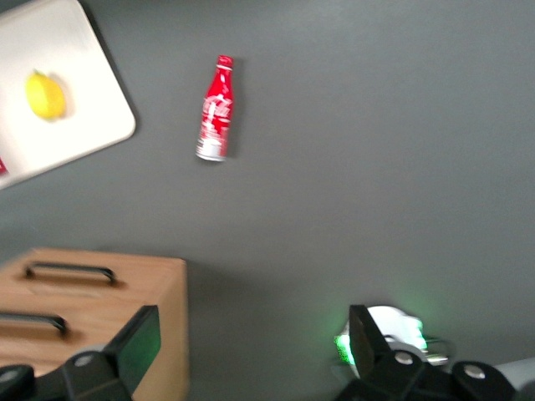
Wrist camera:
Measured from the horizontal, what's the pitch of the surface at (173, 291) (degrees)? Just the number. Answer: 88
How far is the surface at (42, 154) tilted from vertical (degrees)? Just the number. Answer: 89
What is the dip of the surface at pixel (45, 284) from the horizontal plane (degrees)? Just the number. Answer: 89
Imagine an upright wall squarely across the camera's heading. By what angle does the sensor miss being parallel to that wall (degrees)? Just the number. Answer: 74
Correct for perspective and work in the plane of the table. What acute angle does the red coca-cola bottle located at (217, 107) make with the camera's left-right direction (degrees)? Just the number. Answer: 78
